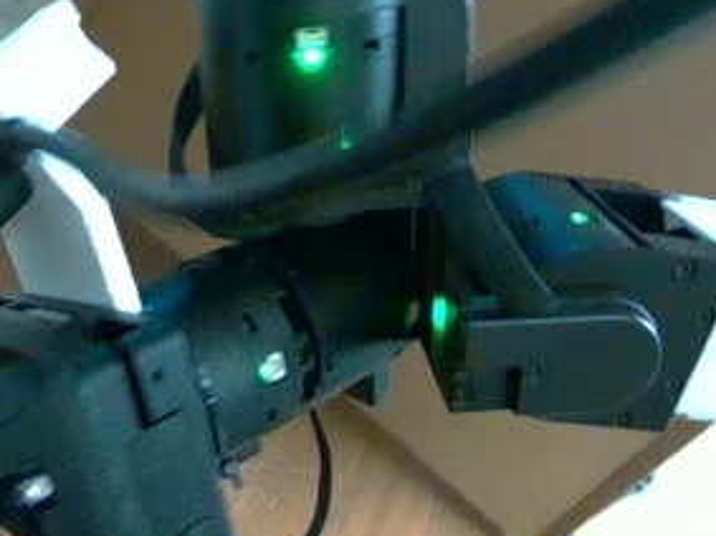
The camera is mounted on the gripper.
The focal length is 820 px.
The surface at column 363, row 92 is how far from the camera, in cm? Estimated at 20.7 centimeters.
What distance is the surface at column 145, row 443 from the camera at, in cm? It's 16.6 centimeters away.
Find the depth of the surface at column 497, row 524. (in cm) I'd say 97.4 centimeters.
If I'm looking through this camera, how far away is the surface at column 203, row 471, in cm? That's 17.8 centimeters.
Assess if the surface at column 487, row 428 is at a larger distance from the camera than the surface at column 302, row 494. Reply YES or NO. YES
